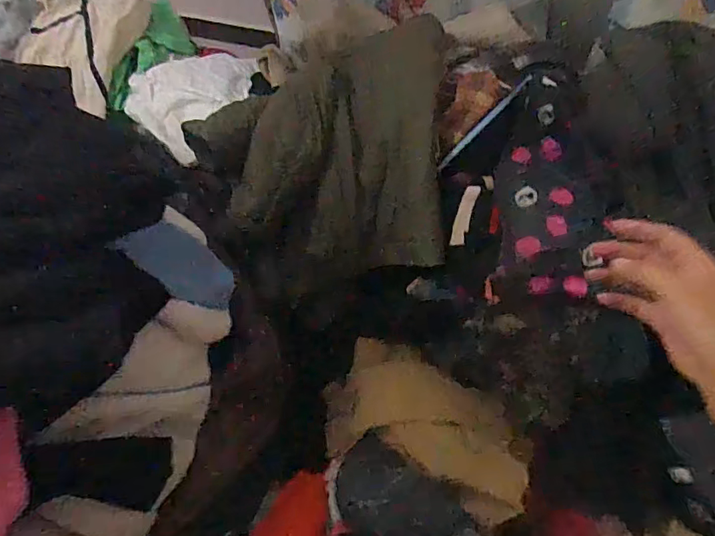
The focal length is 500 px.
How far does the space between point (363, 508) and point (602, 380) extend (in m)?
0.58

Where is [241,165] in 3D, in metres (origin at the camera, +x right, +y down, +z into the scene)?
(-0.261, -0.232, 1.121)

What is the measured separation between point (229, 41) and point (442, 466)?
1.86 m

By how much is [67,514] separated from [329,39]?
1139mm

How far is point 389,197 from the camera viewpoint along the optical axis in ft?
3.86

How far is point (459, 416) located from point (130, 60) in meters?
1.25

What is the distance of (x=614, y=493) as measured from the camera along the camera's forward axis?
1.05m

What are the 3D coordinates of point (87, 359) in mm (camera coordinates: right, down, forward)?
(-327, 111, 605)

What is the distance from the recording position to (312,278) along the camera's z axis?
1.27 meters

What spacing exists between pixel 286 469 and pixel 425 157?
0.83m

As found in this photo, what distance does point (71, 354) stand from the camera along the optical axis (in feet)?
1.93

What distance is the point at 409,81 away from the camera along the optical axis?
114.6 cm

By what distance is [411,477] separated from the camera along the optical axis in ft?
3.73

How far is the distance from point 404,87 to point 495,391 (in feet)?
2.54

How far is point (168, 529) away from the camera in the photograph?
112.5cm

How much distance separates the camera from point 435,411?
1332 millimetres

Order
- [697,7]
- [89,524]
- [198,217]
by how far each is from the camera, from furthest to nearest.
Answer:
[697,7] → [198,217] → [89,524]

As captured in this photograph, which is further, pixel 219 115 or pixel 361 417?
pixel 361 417

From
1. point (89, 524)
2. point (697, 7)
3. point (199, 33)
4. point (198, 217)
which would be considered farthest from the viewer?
point (199, 33)

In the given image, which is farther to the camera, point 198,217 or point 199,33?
point 199,33

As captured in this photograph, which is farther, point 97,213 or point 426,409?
point 426,409

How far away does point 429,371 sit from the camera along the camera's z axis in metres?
1.34

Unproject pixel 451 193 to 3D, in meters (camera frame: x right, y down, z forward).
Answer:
(0.207, -0.165, 1.112)
